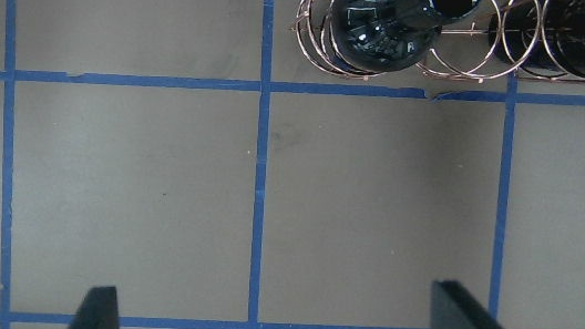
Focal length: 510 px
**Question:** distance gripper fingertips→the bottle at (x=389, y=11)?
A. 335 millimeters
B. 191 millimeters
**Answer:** B

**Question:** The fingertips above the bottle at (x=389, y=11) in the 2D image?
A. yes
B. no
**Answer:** B

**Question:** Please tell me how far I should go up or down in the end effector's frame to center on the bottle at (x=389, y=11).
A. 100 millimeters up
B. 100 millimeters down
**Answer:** A

